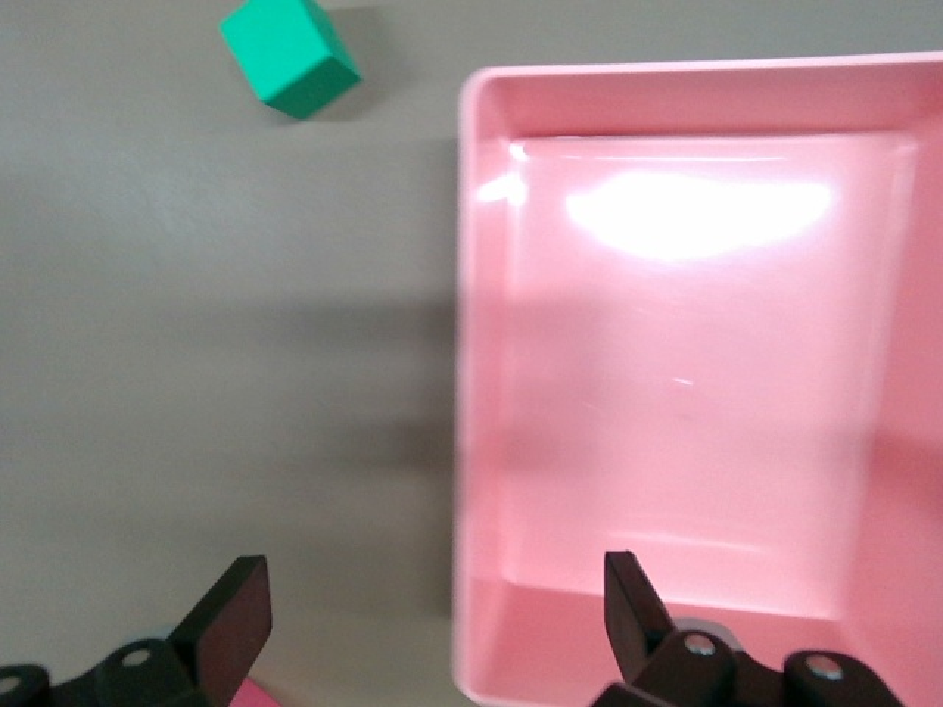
What's the distance to the pink tray at pixel x=702, y=279 from the camera position?

~0.339 m

From the wrist cam's point of view, where is the pink tray at pixel x=702, y=279 relative to the gripper's aim, horizontally and vertically?

right: 0.148 m; up: 0.085 m

Give the straight-line distance between the green cube at pixel x=289, y=52 and the tool tip.

~0.284 m

